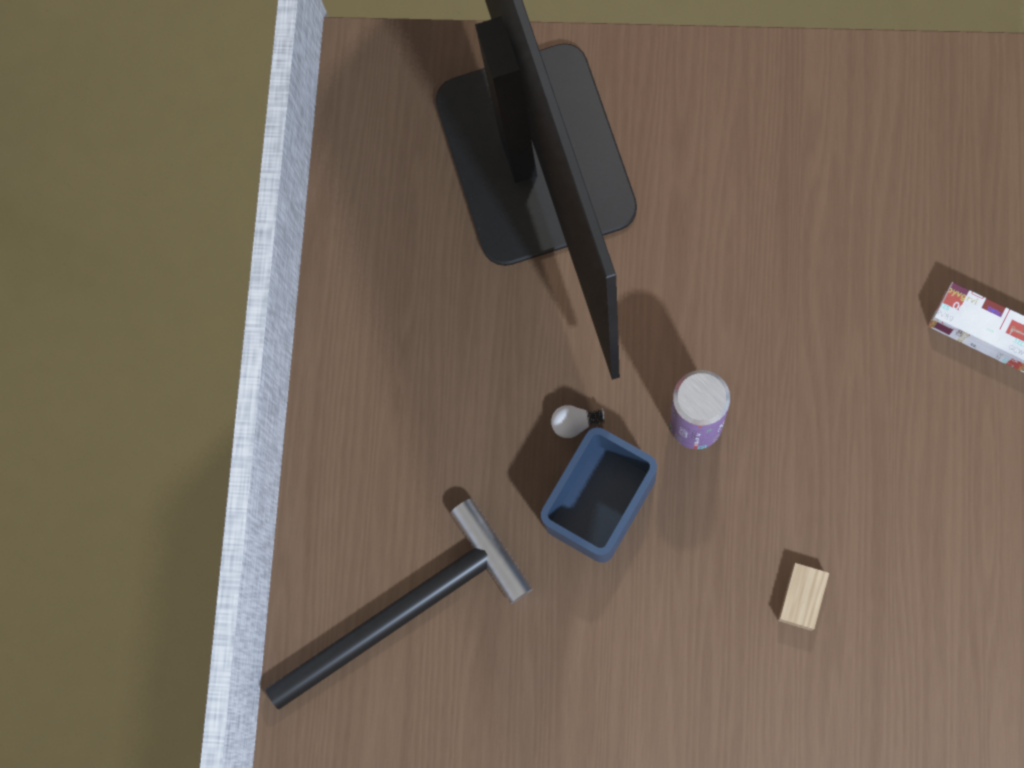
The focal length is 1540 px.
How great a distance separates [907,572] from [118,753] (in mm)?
1419

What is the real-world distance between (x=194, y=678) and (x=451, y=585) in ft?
3.46

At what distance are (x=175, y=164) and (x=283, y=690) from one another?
1.36 metres

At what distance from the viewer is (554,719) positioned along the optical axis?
1518 millimetres

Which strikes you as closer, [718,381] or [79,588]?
[718,381]

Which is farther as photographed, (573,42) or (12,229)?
(12,229)

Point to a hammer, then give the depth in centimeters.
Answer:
(413, 604), 152.7 centimeters

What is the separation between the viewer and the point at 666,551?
1.54 meters

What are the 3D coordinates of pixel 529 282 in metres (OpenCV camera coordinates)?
(0.018, -0.107, 1.618)

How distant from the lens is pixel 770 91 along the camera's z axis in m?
1.64

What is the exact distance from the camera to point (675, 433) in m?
1.54

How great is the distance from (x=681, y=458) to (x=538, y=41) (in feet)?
1.59

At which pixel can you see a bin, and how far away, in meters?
(599, 494), 1.560 meters

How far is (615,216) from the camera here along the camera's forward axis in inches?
63.63

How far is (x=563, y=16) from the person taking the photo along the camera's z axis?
8.702 ft

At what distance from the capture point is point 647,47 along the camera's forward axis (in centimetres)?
166.6

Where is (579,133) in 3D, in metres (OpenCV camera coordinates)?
(0.072, -0.266, 1.639)

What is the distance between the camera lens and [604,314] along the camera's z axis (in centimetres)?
130.6

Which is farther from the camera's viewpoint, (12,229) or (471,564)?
(12,229)
